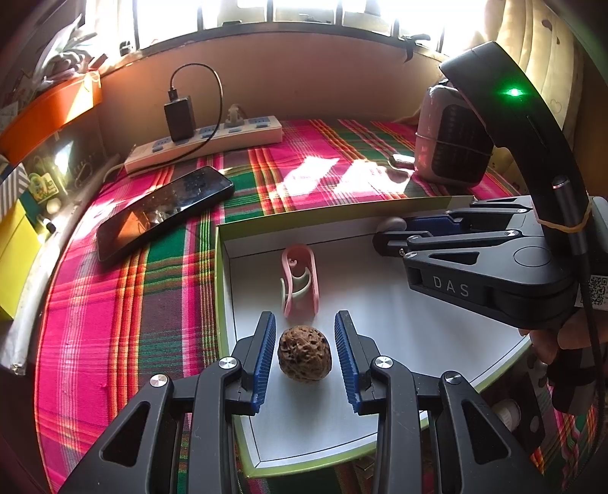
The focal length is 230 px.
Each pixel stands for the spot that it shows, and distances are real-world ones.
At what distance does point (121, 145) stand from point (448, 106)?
0.593 meters

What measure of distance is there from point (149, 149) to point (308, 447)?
407 millimetres

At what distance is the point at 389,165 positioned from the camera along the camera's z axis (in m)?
0.286

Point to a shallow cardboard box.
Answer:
(222,266)

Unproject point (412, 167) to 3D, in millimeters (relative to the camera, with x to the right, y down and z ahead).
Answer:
(152, -128, 285)

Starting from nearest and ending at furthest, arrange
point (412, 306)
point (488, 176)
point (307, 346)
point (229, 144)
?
point (307, 346) → point (412, 306) → point (229, 144) → point (488, 176)

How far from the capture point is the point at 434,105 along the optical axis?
19.2 centimetres

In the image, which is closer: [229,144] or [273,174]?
[273,174]

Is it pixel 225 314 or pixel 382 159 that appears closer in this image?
pixel 225 314

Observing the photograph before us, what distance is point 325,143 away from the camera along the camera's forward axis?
0.323m

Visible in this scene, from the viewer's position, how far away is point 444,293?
3.24 inches

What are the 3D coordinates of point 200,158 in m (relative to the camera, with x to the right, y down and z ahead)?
(-0.150, -0.144, 0.292)

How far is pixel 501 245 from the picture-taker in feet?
0.230

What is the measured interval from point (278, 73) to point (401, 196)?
353 millimetres

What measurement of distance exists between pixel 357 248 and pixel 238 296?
9.6 centimetres

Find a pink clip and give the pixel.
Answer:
(299,279)

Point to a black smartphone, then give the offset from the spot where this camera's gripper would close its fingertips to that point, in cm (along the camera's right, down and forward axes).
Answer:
(163, 210), offset (-13.7, -8.1, 6.6)

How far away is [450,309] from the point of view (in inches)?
5.78

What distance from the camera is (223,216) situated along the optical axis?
205mm

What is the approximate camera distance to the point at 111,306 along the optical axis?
0.457ft
